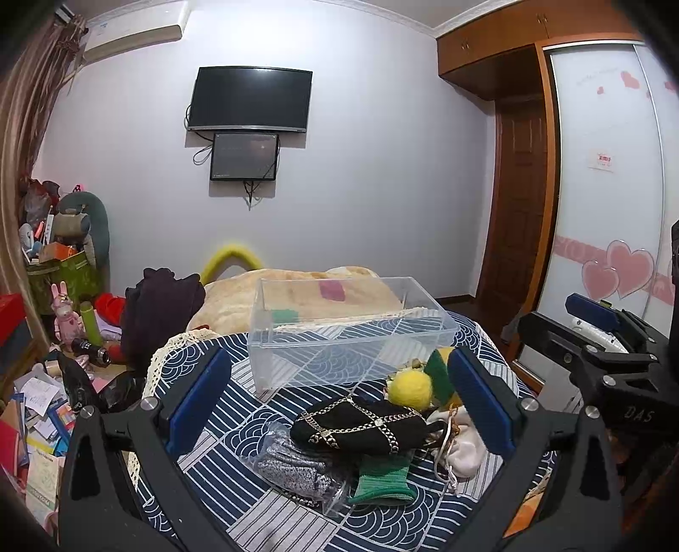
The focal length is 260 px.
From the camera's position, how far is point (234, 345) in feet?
1.13

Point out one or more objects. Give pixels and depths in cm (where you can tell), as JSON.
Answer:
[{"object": "clear plastic box", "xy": [352, 336]}, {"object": "grey glittery packet", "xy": [293, 467], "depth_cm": 17.3}]

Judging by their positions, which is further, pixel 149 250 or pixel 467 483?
pixel 149 250

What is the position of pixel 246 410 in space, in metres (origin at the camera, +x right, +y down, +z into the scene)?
(-0.104, 0.151, 0.250)

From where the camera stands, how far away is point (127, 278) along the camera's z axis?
51.28 inches

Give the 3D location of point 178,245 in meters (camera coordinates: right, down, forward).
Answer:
(-1.002, -0.180, 1.388)

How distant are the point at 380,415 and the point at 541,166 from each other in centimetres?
218.3

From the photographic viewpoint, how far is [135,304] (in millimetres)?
640

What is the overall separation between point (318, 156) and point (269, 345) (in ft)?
4.94

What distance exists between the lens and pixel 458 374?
97 mm

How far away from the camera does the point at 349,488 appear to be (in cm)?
17.6

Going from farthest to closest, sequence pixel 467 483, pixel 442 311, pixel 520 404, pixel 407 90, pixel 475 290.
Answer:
pixel 475 290 > pixel 407 90 > pixel 442 311 > pixel 467 483 > pixel 520 404

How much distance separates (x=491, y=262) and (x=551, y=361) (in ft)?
4.06

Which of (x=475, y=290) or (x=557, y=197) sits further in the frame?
(x=475, y=290)

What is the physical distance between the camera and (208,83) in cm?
107.9

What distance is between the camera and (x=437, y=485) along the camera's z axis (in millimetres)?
179

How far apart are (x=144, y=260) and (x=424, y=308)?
1670 mm

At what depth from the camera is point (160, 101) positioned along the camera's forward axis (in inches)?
41.17
